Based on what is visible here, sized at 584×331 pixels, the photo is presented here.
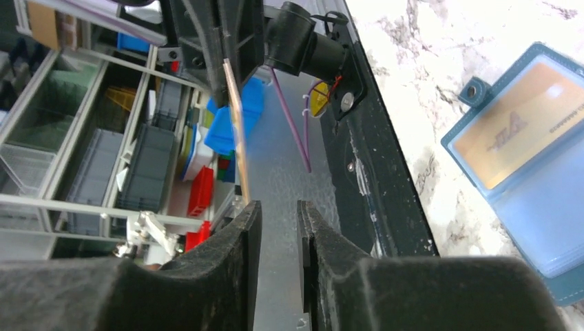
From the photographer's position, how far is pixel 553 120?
0.657ft

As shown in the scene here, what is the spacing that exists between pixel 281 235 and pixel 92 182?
1.78m

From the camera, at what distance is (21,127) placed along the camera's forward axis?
1.90 m

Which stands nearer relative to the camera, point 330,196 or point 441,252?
point 441,252

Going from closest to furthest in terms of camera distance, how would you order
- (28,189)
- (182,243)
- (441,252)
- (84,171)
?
(441,252) → (182,243) → (28,189) → (84,171)

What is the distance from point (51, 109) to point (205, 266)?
2628mm

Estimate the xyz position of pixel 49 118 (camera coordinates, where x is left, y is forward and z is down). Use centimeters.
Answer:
(167.3, 201.3, -33.6)

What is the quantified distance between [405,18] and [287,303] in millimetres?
454

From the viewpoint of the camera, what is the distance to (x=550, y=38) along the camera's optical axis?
0.22 metres

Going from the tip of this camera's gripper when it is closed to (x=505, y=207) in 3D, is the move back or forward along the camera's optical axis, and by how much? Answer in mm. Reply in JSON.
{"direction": "forward", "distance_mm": 63}

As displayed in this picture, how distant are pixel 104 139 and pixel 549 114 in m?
2.37

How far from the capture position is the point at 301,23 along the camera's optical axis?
401 millimetres

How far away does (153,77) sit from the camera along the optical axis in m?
2.50

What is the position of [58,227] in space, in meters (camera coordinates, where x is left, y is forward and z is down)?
(1.551, 1.943, 0.397)

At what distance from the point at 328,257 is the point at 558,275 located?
181 millimetres

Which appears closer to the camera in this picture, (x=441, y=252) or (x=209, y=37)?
(x=209, y=37)

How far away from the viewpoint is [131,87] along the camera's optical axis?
2.47 metres

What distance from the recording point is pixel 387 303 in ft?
0.11

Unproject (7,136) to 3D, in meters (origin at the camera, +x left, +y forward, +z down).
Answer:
(1.724, 1.773, -0.188)

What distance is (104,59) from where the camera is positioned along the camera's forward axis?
231.5 cm

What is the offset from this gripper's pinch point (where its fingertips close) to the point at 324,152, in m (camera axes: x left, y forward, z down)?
(-0.056, 0.331, -0.043)

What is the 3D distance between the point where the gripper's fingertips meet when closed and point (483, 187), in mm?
179

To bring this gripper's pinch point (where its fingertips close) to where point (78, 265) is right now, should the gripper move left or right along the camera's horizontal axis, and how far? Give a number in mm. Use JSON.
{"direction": "left", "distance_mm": 17}

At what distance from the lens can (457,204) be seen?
0.858 feet

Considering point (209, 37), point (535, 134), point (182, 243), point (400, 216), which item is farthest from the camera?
point (182, 243)

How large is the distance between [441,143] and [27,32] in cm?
278.8
